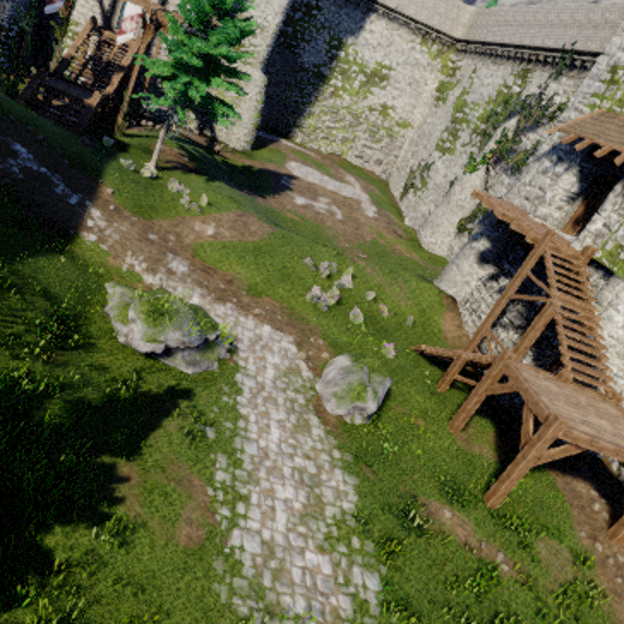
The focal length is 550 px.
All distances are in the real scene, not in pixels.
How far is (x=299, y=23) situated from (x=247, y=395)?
131ft

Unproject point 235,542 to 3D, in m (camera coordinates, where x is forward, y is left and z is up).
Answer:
(11.57, 1.64, -4.67)

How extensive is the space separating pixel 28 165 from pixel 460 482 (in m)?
18.0

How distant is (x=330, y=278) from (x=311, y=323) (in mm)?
3984

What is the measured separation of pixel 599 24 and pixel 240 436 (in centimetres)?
2974

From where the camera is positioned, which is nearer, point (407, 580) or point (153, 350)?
point (407, 580)

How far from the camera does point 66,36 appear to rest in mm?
33530

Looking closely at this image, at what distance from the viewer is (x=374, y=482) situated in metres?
15.3

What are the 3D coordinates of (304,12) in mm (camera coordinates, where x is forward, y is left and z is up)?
(45009, 744, 25446)

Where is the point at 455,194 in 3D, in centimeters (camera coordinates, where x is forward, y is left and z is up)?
(3751, -911, 786)

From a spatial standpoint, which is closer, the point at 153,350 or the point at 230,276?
the point at 153,350

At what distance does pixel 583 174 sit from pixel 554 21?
1594cm

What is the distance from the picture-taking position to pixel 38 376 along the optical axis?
11248 millimetres

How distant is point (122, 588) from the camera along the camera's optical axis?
953 centimetres

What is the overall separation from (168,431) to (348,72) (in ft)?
140

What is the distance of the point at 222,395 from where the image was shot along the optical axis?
15.4 meters

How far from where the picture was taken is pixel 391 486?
1560 centimetres

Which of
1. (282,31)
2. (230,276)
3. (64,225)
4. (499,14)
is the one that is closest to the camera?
(64,225)

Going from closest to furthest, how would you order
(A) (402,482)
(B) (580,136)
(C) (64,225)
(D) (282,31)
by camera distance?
(A) (402,482) → (C) (64,225) → (B) (580,136) → (D) (282,31)

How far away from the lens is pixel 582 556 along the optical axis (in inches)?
645

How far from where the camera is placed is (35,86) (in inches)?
962

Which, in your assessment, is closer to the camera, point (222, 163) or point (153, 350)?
point (153, 350)

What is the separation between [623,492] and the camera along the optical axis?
66.3ft
